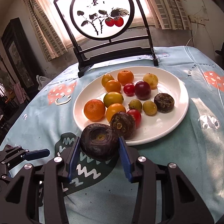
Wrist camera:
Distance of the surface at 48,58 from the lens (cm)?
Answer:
98.9 centimetres.
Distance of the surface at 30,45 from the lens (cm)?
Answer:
101.6 centimetres.
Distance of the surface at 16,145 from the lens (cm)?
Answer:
24.6 centimetres.
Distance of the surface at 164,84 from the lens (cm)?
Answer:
24.1 centimetres.
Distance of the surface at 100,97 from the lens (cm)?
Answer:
28.2 centimetres.
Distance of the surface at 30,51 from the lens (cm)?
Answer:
104.6 centimetres.
